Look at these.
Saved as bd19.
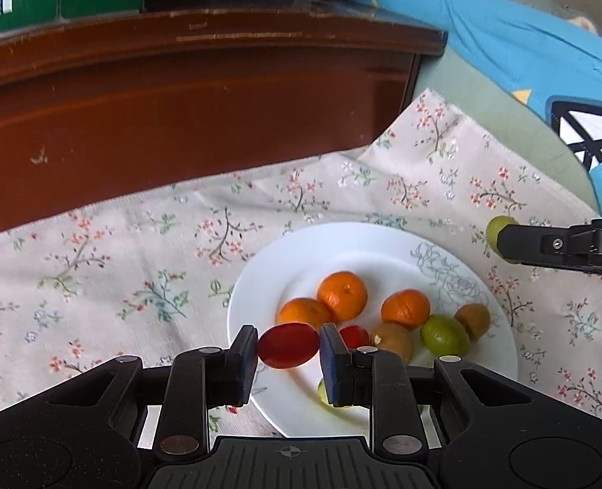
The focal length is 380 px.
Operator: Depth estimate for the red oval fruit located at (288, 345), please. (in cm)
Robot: 14.3 centimetres.
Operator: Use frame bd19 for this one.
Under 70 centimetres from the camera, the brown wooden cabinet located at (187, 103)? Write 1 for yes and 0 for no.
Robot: 1
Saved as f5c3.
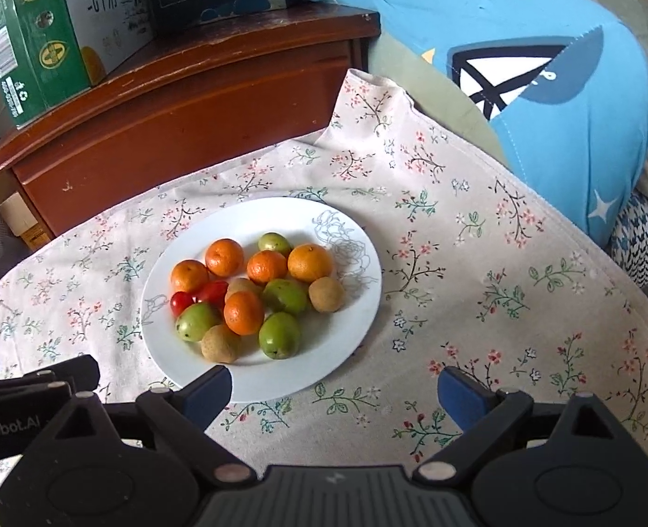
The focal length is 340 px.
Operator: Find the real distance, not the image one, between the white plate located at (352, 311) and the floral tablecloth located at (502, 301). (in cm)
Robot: Roughly 12.3 centimetres.
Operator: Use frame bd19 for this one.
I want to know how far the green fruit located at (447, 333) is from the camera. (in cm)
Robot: Its depth is about 22.6 centimetres.
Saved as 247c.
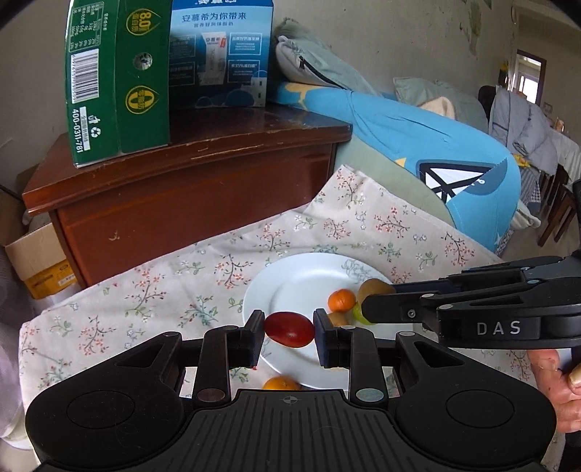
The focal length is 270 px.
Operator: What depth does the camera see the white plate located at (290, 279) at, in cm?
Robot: Approximately 35.4 centimetres.
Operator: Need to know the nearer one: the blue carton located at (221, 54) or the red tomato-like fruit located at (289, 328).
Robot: The red tomato-like fruit is closest.
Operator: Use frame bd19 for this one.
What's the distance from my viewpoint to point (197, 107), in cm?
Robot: 28.7 centimetres from the camera.
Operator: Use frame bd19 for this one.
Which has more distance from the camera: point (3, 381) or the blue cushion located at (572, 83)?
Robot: the blue cushion located at (572, 83)
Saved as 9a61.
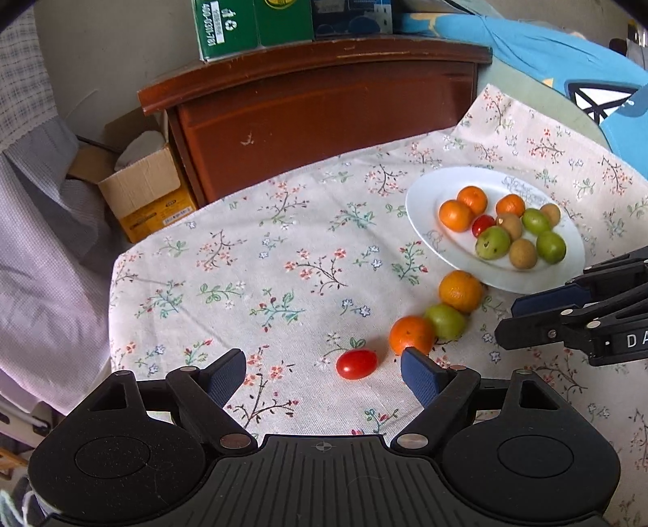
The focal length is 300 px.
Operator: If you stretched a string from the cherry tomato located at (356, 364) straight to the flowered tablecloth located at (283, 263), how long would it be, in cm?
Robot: They're about 12.3 centimetres apart.
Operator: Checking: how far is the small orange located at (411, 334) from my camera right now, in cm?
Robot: The camera is 18.5 centimetres from the small orange located at (411, 334).
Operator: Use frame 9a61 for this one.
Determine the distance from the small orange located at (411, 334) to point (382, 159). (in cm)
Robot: Approximately 27.5 centimetres.
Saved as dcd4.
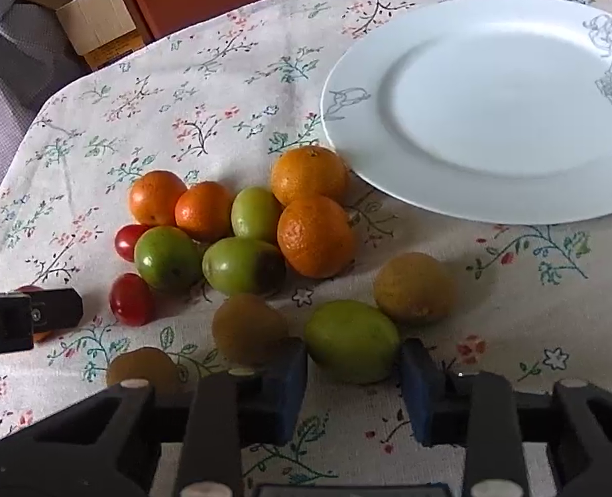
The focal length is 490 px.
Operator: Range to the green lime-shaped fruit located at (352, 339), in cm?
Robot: Around 15.8 centimetres.
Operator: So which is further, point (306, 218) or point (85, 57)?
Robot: The farther one is point (85, 57).
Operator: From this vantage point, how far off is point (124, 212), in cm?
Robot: That's 28.1 centimetres.
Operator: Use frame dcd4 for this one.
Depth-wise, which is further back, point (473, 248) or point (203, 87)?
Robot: I'd go with point (203, 87).
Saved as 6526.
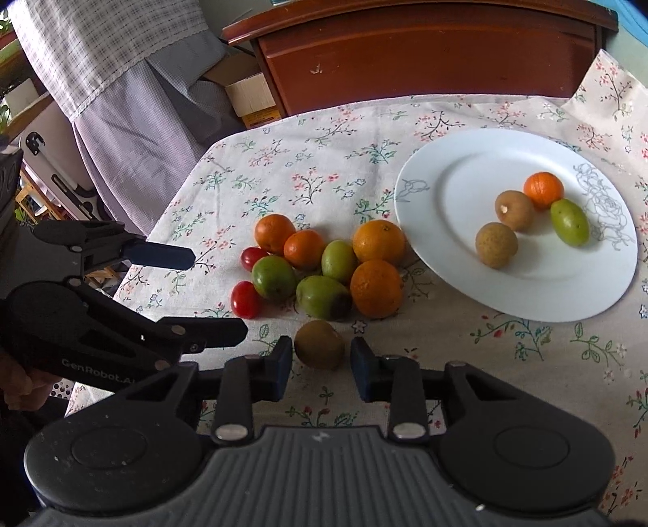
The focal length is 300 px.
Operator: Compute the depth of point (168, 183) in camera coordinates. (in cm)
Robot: Looks like 55.6 centimetres.
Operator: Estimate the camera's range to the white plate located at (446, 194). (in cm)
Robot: Maybe 21.6 centimetres.
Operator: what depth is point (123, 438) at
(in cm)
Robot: It's about 4.6 centimetres away.
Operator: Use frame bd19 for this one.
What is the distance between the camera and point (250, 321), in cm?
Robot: 23.3 centimetres or so.
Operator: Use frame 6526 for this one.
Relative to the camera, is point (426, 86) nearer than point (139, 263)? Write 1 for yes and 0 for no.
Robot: 0
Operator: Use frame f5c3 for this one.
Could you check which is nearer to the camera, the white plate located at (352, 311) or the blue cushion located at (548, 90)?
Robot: The blue cushion is the nearer one.
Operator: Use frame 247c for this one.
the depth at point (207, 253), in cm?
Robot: I'd say 37.0 centimetres.
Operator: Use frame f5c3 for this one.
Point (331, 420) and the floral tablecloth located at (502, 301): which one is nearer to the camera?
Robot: Point (331, 420) is the nearer one.
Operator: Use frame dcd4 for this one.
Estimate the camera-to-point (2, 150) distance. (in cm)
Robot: It's 52.7 centimetres away.
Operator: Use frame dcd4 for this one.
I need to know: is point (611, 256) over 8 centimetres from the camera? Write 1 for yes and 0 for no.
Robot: 1
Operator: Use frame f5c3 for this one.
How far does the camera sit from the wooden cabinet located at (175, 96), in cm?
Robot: Roughly 32.1 centimetres.
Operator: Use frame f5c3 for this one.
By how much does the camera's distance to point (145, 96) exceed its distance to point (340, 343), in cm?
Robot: About 6.9 centimetres.
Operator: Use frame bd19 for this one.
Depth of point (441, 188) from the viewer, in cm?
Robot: About 39.1 centimetres from the camera.
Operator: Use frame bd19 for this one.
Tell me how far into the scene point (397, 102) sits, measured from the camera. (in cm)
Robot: Point (397, 102) sits about 39.9 centimetres away.
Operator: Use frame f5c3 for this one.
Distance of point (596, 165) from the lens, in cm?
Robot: Estimated at 15.9 centimetres.
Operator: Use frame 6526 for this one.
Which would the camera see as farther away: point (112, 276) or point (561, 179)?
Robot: My answer is point (112, 276).
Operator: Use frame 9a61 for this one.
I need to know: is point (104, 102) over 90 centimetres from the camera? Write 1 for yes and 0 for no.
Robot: 0
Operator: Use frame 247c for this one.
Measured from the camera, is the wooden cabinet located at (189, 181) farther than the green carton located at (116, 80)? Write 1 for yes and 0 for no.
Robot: 1
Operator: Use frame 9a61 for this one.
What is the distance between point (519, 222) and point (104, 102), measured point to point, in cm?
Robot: Close to 78.3 centimetres.
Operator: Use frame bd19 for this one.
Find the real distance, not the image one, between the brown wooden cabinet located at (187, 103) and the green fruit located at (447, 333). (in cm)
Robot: Around 25.5 centimetres.
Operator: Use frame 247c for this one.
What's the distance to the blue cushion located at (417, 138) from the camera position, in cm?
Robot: About 34.6 centimetres.
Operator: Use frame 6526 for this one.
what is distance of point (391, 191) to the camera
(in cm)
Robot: I'd estimate 24.4 centimetres.
